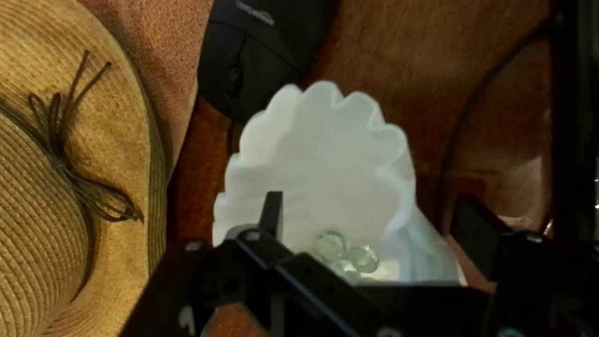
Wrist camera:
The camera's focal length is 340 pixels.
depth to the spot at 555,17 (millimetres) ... 154
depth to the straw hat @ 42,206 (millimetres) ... 192
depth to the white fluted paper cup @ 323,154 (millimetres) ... 164
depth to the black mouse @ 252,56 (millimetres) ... 172
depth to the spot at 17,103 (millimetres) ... 196
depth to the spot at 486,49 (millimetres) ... 168
